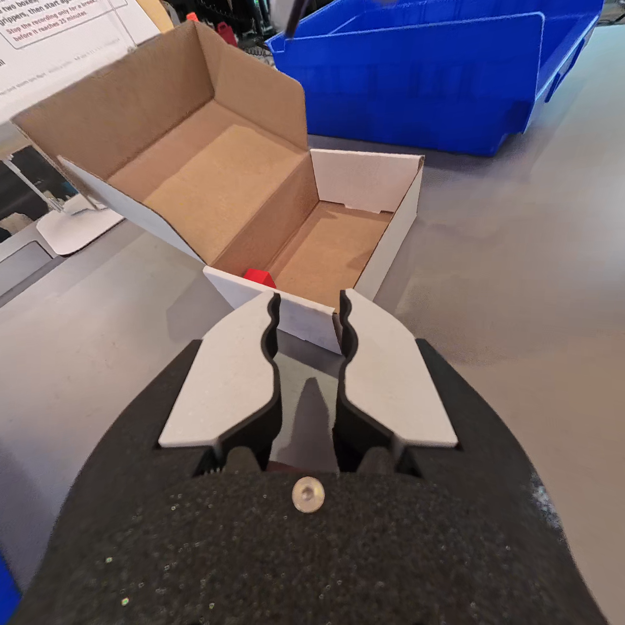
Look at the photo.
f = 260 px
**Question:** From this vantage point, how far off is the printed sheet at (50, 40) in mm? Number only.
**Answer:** 257

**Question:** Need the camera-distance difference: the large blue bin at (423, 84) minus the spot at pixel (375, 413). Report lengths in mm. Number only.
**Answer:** 180

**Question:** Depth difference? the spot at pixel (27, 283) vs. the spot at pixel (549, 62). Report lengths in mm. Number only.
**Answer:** 81

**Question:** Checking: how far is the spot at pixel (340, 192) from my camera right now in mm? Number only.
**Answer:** 257

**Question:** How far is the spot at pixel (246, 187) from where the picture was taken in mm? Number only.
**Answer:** 215

